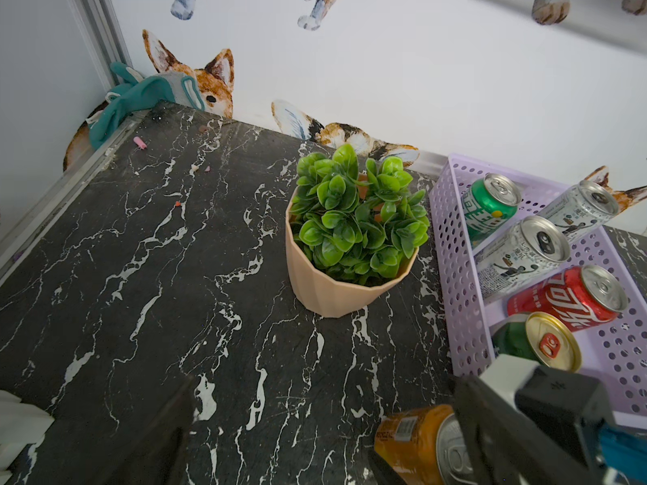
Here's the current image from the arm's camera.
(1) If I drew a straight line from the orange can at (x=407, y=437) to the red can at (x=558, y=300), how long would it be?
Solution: 25.0 cm
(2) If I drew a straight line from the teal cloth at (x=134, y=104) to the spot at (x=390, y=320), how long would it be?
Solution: 51.7 cm
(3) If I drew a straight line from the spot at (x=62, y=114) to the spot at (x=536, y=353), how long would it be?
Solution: 65.5 cm
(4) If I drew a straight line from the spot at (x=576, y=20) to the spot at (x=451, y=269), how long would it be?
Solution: 34.2 cm
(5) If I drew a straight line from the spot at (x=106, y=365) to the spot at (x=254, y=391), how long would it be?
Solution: 14.6 cm
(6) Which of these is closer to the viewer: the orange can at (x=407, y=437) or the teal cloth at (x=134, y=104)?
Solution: the orange can
